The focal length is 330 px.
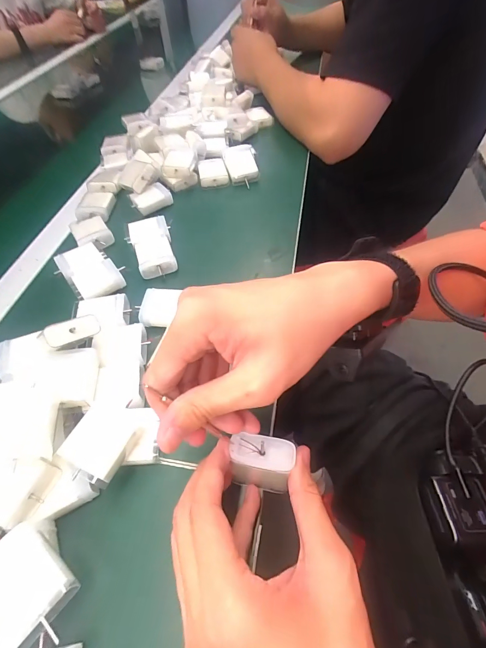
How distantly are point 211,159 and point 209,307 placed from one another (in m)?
0.410

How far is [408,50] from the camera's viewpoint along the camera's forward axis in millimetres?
459

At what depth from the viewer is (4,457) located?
22.9 centimetres

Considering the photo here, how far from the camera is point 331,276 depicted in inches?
8.14

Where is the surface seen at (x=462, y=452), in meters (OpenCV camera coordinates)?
(0.244, 0.143, 0.368)

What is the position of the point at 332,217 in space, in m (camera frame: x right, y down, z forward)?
(0.207, -0.247, 0.768)

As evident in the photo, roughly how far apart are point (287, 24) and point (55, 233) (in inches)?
28.50

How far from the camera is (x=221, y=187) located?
1.582 ft

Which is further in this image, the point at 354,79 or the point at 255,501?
the point at 354,79

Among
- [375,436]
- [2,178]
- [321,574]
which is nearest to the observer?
[321,574]

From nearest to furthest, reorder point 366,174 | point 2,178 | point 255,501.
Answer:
1. point 255,501
2. point 366,174
3. point 2,178

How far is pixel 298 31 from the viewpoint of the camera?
0.774 metres

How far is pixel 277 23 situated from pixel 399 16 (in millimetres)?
433

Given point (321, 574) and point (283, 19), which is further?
point (283, 19)

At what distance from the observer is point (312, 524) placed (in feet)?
0.610

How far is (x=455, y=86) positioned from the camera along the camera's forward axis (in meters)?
0.522

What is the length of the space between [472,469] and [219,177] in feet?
1.510

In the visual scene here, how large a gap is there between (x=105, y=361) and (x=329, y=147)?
0.450 meters

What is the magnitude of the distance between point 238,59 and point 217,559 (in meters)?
0.823

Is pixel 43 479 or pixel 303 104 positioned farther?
pixel 303 104

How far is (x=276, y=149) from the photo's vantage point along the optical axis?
542mm

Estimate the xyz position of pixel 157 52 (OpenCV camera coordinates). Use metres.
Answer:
(-0.387, -1.229, 1.500)

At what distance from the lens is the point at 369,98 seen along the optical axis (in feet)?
1.535
